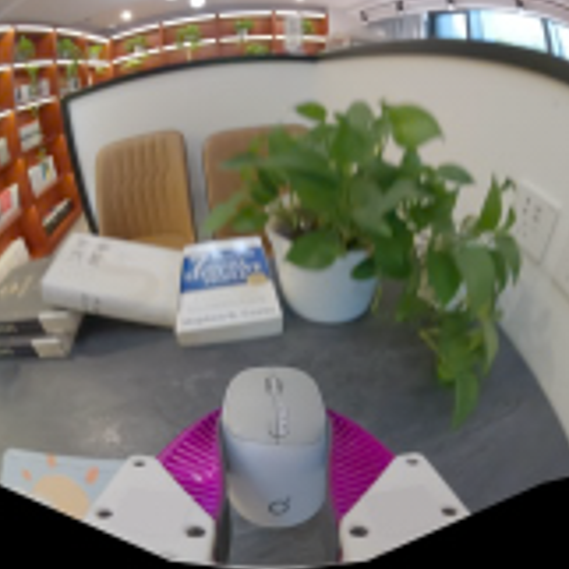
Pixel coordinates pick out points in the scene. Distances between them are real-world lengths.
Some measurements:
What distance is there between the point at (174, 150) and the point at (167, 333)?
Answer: ~0.946 metres
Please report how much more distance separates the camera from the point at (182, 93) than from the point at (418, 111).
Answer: 0.844 metres behind.
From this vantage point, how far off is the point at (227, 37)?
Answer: Maybe 3.251 metres.
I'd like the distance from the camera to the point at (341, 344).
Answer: Maybe 0.397 metres.
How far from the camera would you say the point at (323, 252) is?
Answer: 0.270 metres.
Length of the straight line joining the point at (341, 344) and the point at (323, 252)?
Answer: I get 0.170 metres.
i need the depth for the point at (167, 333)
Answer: That's 0.411 metres.
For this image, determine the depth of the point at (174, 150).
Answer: Somewhere near 1.089 metres.
